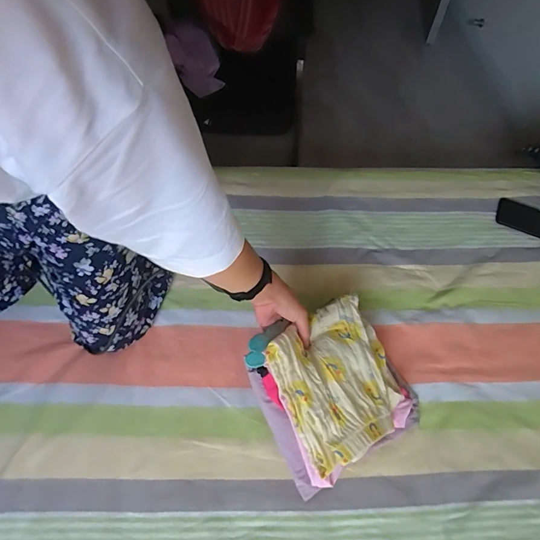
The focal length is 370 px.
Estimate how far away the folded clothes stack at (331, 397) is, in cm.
60.8
